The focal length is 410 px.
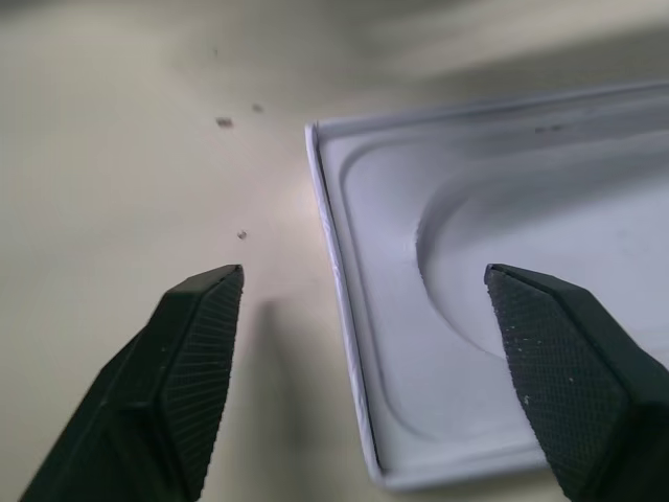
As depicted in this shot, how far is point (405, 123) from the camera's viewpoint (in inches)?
5.32

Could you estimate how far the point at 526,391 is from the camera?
8.2cm

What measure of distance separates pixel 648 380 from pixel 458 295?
56 millimetres

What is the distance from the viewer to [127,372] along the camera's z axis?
0.06m

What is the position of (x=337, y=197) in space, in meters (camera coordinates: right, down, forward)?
(0.002, -0.016, 0.124)

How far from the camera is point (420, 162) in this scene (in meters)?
0.13

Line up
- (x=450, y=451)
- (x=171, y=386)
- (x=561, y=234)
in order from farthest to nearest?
(x=561, y=234) → (x=450, y=451) → (x=171, y=386)

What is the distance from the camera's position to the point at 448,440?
0.09 metres

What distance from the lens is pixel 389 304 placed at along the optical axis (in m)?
0.11

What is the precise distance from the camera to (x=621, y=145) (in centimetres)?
13.5

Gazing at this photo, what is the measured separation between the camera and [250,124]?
15.0 cm

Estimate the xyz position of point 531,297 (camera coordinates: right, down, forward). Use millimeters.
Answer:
(40, 9, 81)

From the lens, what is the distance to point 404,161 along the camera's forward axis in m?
0.13

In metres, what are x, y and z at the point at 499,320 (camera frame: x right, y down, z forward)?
(0.038, 0.015, 0.091)

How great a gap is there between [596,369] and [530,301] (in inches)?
0.84

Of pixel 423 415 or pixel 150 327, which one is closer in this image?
pixel 150 327

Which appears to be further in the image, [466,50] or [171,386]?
[466,50]

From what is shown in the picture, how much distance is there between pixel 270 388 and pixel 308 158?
71mm

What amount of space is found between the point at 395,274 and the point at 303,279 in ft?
0.09

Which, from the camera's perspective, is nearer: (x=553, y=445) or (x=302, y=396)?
(x=553, y=445)

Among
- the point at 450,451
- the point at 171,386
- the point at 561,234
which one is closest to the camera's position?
the point at 171,386
